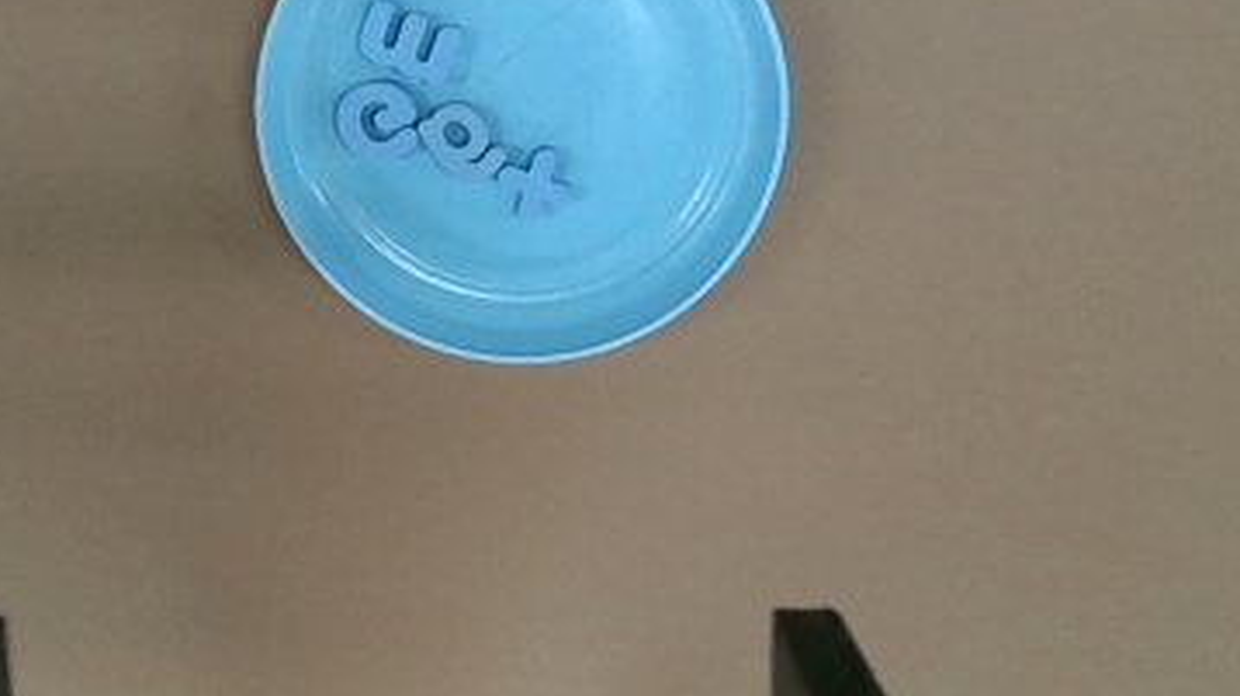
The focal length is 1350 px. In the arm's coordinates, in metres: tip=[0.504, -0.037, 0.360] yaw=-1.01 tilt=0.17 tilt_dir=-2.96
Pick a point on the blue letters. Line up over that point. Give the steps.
Blue letters: pixel (452, 119)
Going straight down, the gripper lands at: (499, 50)
Gap right in the picture ~ -0.018 m
Gap up in the picture ~ -0.027 m
Picture right, in the arm's axes = (cos(yaw), sin(yaw)) = (cos(-1.01), sin(-1.01)) = (0.532, -0.847)
Picture up, in the arm's axes = (-sin(yaw), cos(yaw)) = (0.847, 0.532)
Move = gap right * picture right + gap up * picture up = -0.018 * (0.532, -0.847) + (-0.027) * (0.847, 0.532) = (-0.032, 0.001) m
Target = tip + move = (0.504, -0.037) + (-0.032, 0.001) = (0.472, -0.036) m
Length of the move = sqrt((-0.032)**2 + 0.001**2) = 0.032 m
Lined up before the move (within 0.02 m)? 0.032 >= 0.02, so no
